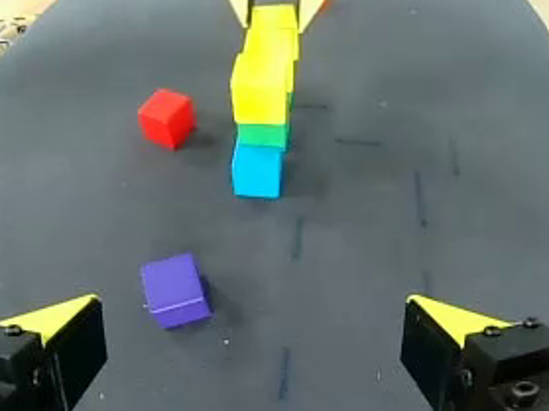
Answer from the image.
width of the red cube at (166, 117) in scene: 40 mm
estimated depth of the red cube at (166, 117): 298 mm
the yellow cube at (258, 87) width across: 31 mm
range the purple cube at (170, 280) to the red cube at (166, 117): 130 mm
